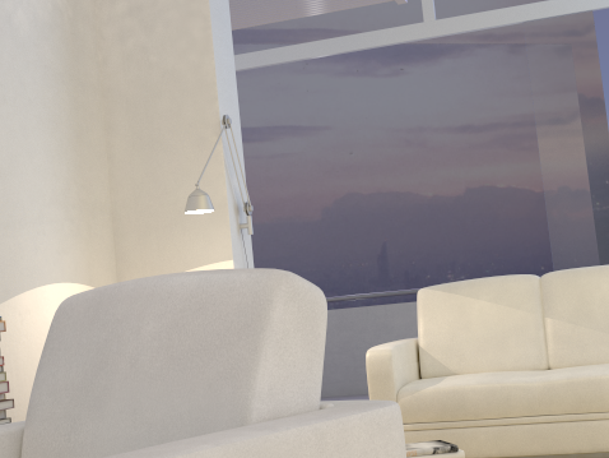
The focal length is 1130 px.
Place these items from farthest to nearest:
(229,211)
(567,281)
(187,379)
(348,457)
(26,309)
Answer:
(229,211) → (567,281) → (26,309) → (187,379) → (348,457)

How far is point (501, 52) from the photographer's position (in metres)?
14.8

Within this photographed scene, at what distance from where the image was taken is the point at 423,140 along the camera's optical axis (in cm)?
1420

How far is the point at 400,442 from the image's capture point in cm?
210

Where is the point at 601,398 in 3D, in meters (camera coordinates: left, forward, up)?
(-1.31, 5.09, -0.74)

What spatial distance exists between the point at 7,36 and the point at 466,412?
112 inches

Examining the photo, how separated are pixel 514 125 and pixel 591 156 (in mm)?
6609

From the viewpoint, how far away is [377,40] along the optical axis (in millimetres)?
8698

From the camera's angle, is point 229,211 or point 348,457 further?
point 229,211

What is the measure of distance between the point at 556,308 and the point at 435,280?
8281 millimetres

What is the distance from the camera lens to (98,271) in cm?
619

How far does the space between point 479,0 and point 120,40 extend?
967cm

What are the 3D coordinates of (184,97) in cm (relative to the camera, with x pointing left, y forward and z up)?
(68, 633, 74)

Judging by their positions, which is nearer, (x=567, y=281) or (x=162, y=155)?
(x=567, y=281)

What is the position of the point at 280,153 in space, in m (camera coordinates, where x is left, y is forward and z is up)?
(0.28, 13.40, 0.89)

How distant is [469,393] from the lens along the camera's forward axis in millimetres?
5253

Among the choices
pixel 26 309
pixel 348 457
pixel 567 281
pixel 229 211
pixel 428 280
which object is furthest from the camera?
pixel 428 280

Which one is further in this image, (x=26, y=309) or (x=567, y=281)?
(x=567, y=281)

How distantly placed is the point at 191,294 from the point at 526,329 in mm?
3853

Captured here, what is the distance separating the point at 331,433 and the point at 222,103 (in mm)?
4580

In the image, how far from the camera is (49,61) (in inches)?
232

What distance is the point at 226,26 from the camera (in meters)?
6.56

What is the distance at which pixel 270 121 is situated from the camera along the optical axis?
13387 mm
